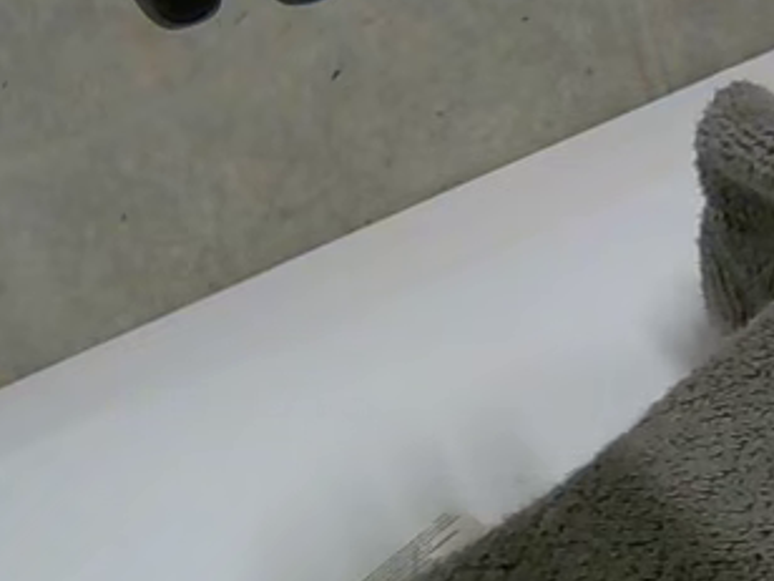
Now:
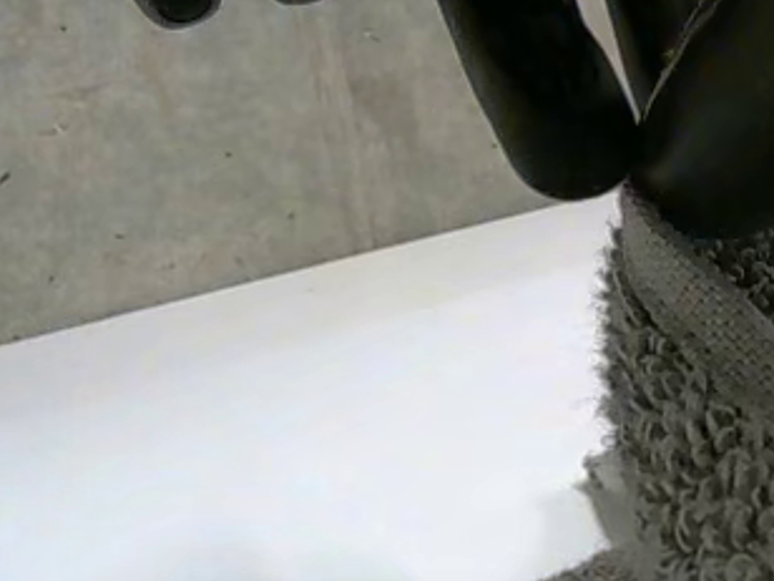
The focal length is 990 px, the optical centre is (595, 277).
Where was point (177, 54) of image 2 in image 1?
out of view
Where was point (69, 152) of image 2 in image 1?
[387, 38]
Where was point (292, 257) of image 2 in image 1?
[595, 112]
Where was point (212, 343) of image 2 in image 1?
[557, 198]
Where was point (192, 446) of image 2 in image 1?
[596, 285]
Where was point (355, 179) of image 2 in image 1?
[643, 25]
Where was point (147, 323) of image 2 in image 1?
[482, 191]
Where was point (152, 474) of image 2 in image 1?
[573, 312]
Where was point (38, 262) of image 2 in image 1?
[377, 148]
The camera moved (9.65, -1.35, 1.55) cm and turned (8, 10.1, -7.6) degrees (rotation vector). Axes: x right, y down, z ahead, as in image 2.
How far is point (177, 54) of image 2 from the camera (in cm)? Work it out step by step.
Same point in image 1: out of view, so can't triangulate
Depth ≈ 62.8 cm
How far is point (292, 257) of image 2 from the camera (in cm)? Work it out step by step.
Same point in image 1: (595, 112)
Lens distortion: small
With the camera's turn undone = (595, 112) rotated by (-8, -10.1, 7.6) degrees = (433, 240)
Disparity in x = 433 - 292 = 141 px
Pixels from centre = 433 - 595 = -162 px
Depth = (focal length * move right - pixels from centre * move ahead) / disparity = (990 * 9.65 - (-162) * 1.55) / 141 = (9553.5 - (-251.1)) / 141 = 9804.6 / 141 = 69.5 cm
